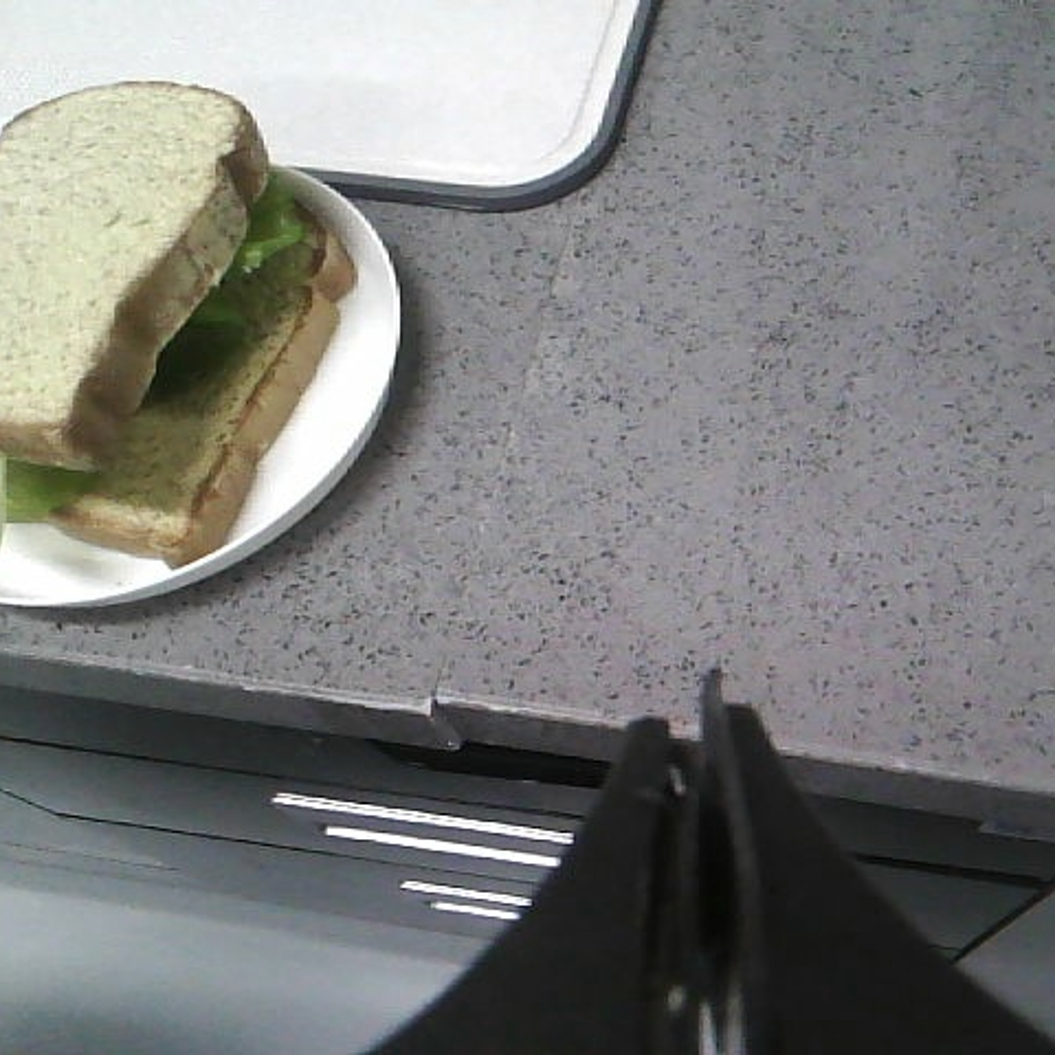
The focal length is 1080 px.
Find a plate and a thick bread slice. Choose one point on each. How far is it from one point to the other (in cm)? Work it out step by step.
Plate: at (45, 570), depth ≈ 33.9 cm
Thick bread slice: at (170, 495), depth ≈ 32.9 cm
Offset in the image plane ≈ 4.9 cm
Depth offset = 33.9 − 32.9 = 1.0 cm
Straight-line distance = √(offset in the image plane² + depth offset²) = √(4.9² + 1.0²) = 5.0 cm
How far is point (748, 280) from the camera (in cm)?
38.7
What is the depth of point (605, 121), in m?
0.420
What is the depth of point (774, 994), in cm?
6.6
